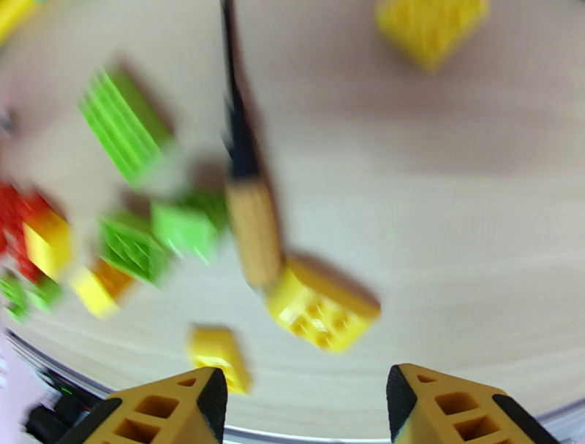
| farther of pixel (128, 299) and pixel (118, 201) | Pixel (128, 299) |
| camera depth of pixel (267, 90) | 0.135 m |
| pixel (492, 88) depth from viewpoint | 0.115 m |
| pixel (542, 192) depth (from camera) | 0.128 m |
